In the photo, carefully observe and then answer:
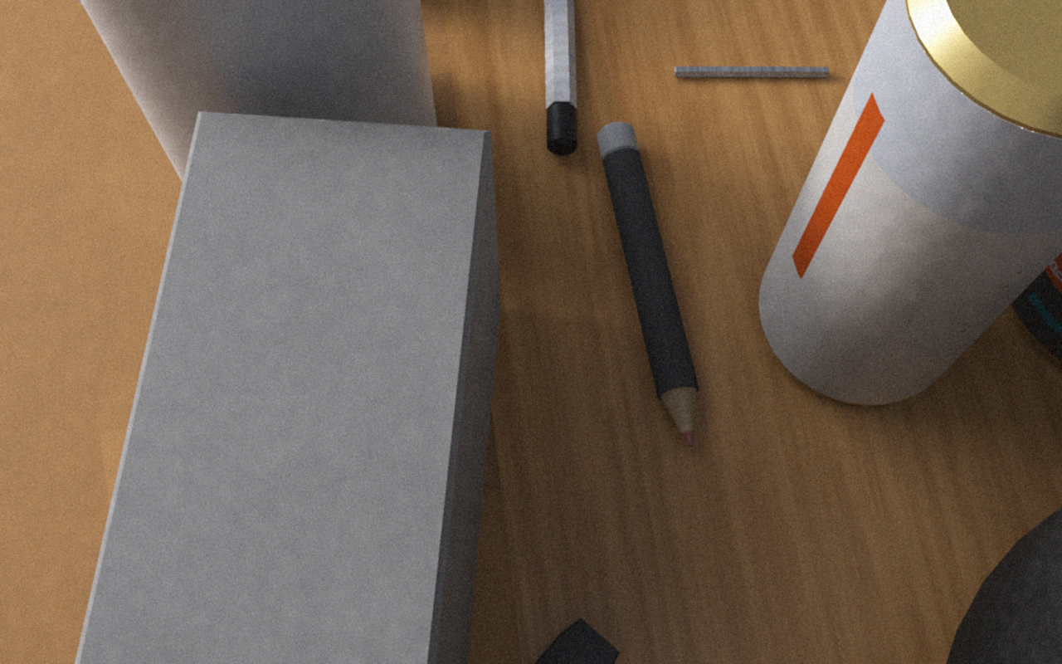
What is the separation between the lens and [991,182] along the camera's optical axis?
7.37 inches

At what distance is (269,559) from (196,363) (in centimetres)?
3.9

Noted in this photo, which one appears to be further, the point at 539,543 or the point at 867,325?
the point at 539,543

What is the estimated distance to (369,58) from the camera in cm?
24.0

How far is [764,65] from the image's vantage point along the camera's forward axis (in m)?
0.33

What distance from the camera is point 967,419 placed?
29.0 cm

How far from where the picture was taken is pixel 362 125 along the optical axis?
22.1 cm

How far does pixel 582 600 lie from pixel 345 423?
0.330ft

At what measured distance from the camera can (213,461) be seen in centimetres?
19.5

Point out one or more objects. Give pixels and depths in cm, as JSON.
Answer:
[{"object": "pen", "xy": [650, 275], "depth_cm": 29.4}]

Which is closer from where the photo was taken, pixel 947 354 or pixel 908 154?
pixel 908 154

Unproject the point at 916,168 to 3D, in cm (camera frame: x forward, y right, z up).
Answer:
(19.6, 6.8, 2.9)

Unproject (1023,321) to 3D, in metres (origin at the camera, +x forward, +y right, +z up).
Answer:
(0.295, 0.130, 0.003)

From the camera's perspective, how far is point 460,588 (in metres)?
0.23

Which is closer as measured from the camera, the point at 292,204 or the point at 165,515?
the point at 165,515

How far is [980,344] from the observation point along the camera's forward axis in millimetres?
299

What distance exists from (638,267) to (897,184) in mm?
101

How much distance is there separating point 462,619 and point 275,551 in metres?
0.06
